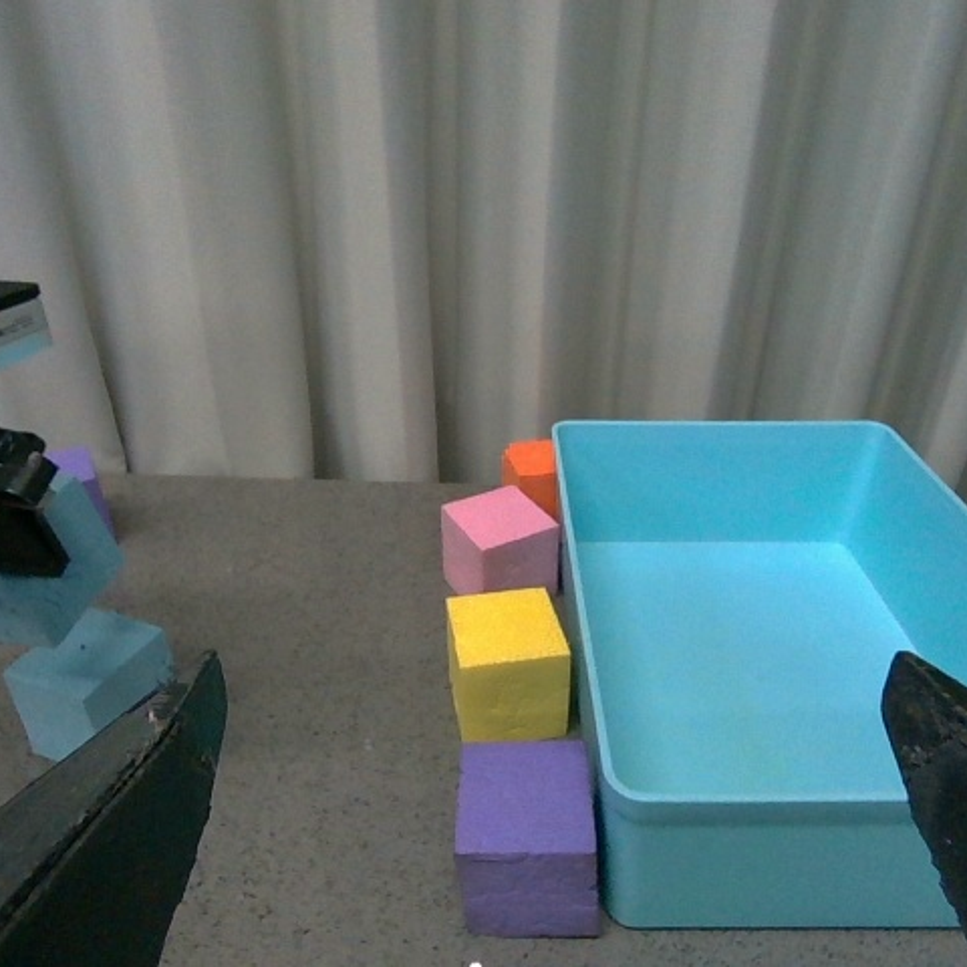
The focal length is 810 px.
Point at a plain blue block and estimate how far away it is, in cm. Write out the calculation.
Position in the image: (71, 689)
Opposite edges: (23, 721), (154, 627)
Size in pixels = sqrt((154 - 23)**2 + (721 - 627)**2) = 161 px
Real size ~ 8.4 cm
Depth = focal length * real size / size in pixels = 810 * 8.4 / 161 = 42.3 cm
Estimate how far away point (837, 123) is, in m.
0.596
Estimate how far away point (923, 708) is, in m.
0.092
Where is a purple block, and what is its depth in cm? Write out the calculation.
Position in the image: (526, 831)
Opposite edges: (455, 843), (596, 837)
Size in pixels = sqrt((596 - 455)**2 + (843 - 837)**2) = 141 px
Real size ~ 5.8 cm
Depth = focal length * real size / size in pixels = 810 * 5.8 / 141 = 33.3 cm
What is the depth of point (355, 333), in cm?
65.8
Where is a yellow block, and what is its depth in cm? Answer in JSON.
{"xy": [508, 653], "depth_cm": 42.6}
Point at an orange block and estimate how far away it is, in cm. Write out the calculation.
Position in the image: (532, 458)
Opposite edges: (504, 483), (556, 479)
Size in pixels = sqrt((556 - 504)**2 + (483 - 479)**2) = 52 px
Real size ~ 4.1 cm
Depth = focal length * real size / size in pixels = 810 * 4.1 / 52 = 63.9 cm
